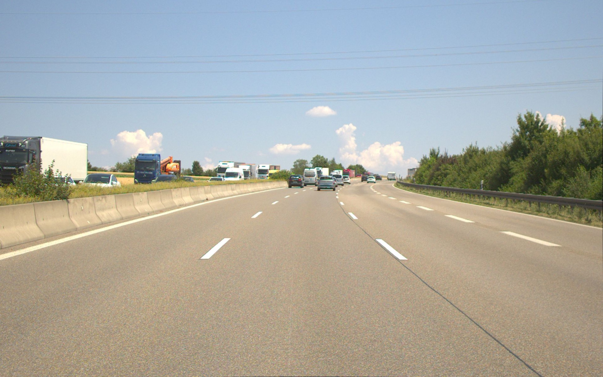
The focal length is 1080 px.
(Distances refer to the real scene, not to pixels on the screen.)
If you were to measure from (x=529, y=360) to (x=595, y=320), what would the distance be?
301 centimetres

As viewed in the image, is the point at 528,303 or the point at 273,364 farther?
the point at 528,303

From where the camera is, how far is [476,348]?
9905 mm

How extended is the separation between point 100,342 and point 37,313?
7.26ft

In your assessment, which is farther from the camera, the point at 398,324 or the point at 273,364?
the point at 398,324

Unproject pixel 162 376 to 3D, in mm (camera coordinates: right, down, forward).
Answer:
(-1058, 1467, 8304)

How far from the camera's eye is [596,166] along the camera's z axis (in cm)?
5317

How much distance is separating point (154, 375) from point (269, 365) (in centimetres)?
99

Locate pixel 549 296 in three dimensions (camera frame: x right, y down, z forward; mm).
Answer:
(3318, 1472, 14313)

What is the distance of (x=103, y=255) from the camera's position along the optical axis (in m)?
19.8

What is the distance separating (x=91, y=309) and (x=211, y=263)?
6.67 metres

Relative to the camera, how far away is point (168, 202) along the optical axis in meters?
45.0

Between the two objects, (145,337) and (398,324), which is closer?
(145,337)

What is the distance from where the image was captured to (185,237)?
2615 centimetres

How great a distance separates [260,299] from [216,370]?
4.85 m

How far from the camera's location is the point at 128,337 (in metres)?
10.3

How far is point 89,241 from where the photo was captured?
24055 millimetres

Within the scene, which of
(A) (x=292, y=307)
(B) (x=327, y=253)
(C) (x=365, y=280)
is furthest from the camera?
(B) (x=327, y=253)

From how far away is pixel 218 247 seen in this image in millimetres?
22588

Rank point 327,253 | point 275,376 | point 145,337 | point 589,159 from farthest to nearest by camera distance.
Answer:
point 589,159
point 327,253
point 145,337
point 275,376

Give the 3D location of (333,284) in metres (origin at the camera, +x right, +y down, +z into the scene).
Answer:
(0.49, 1.41, 15.31)

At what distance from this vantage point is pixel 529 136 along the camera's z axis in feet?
245

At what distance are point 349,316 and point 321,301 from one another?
4.76ft
